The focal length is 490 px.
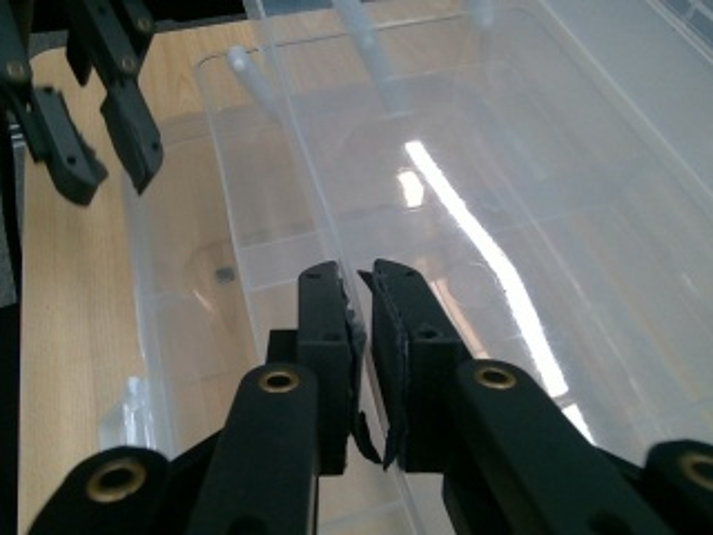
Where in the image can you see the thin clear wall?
(290, 134)

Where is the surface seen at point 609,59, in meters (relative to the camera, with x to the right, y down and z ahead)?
(0.105, -0.087, 0.210)

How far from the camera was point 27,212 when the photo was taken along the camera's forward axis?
324 millimetres

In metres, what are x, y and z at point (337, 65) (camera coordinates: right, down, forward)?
(-0.009, -0.088, 0.212)

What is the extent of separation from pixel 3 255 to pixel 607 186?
1206 millimetres

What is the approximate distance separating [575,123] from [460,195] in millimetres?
58

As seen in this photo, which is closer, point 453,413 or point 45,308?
point 453,413

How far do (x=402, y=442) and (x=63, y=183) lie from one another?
0.500ft

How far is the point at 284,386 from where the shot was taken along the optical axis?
6.7 centimetres

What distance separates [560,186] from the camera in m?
0.20

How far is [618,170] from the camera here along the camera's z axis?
199 millimetres

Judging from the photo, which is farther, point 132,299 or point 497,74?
point 132,299

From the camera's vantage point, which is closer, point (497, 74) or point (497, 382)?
point (497, 382)

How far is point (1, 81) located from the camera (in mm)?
159

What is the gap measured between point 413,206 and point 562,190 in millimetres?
59

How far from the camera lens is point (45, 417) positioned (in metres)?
0.26

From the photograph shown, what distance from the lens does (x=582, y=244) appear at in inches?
7.52

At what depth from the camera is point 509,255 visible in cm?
19.1
